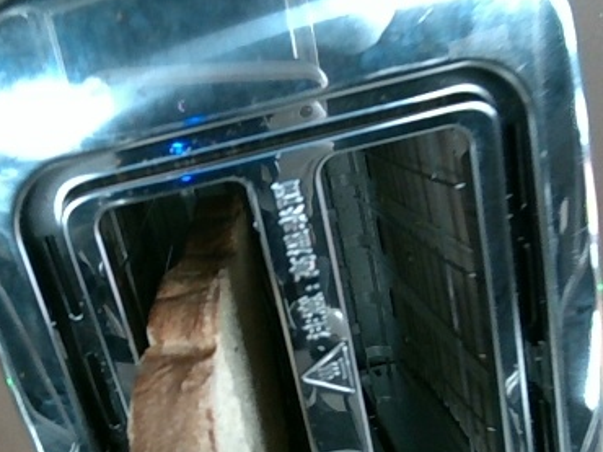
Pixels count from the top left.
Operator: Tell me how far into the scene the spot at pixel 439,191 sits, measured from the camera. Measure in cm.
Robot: 17.9 cm
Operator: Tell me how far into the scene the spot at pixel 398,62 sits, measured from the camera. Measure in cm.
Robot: 13.8 cm
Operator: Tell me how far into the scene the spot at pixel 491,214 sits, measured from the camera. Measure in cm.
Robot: 15.3 cm
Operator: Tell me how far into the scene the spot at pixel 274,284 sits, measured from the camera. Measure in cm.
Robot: 14.7 cm
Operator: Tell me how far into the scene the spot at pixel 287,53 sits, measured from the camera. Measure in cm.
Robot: 13.3 cm
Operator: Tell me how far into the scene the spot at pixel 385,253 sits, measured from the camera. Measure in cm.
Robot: 30.2 cm
